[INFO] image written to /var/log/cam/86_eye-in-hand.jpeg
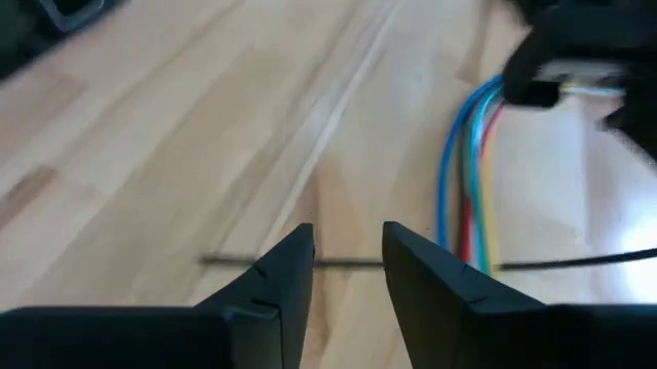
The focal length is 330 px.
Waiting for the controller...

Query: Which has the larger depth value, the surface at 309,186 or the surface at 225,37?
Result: The surface at 225,37
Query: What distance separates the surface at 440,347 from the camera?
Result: About 6.6 cm
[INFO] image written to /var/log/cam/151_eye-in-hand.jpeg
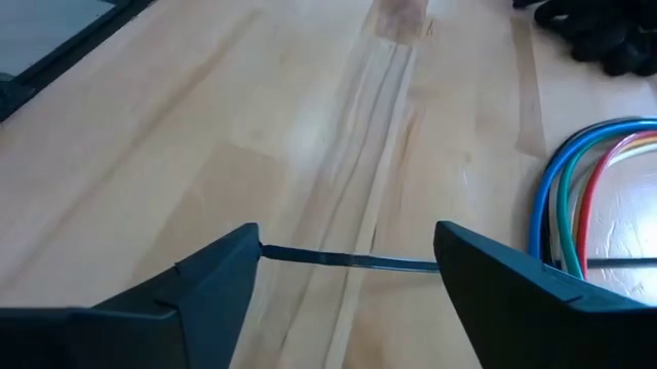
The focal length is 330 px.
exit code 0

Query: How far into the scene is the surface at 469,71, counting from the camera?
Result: About 24.3 cm
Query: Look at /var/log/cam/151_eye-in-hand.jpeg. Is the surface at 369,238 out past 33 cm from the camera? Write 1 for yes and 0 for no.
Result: 0
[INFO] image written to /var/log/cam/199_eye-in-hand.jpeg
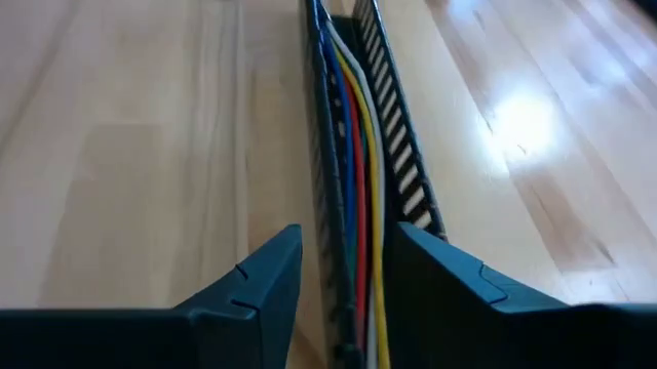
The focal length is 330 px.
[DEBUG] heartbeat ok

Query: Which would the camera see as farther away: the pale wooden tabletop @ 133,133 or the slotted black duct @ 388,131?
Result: The slotted black duct
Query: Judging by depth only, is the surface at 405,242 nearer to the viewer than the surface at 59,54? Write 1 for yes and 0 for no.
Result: 1
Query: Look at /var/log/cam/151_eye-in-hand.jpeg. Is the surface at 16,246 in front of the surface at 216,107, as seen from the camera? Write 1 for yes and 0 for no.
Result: 1
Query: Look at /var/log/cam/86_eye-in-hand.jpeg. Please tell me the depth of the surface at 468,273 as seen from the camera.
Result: About 6.9 cm
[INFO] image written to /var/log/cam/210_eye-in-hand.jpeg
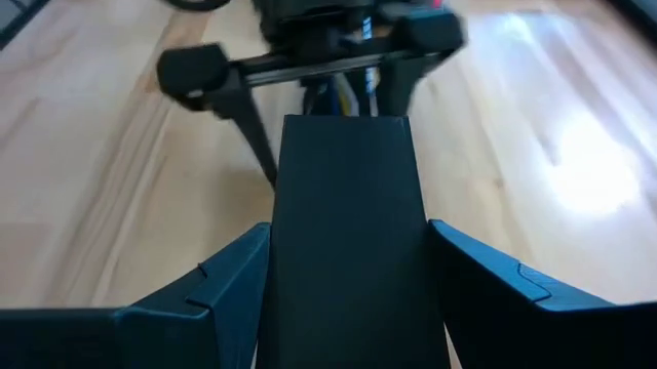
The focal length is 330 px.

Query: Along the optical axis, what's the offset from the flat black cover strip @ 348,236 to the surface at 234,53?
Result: About 24.7 cm
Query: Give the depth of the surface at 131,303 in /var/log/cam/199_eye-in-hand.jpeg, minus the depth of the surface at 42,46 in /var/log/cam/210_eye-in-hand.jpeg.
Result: -18.3 cm
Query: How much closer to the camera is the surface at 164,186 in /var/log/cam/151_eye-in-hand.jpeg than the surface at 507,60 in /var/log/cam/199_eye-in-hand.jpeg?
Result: 14.8 cm
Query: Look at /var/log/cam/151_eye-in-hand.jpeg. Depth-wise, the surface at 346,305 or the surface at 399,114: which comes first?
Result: The surface at 346,305
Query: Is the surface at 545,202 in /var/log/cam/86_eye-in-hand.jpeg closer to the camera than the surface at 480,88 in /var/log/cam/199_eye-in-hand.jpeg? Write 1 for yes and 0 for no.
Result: 1
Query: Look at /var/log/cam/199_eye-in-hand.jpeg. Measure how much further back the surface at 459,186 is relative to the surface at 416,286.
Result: About 12.7 cm
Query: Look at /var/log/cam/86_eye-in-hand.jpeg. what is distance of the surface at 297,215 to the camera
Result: About 19.5 cm
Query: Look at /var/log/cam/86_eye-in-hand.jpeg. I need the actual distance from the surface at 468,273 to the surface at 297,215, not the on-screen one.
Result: About 13.5 cm
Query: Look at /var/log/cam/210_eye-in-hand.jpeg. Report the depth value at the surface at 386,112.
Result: About 21.4 cm
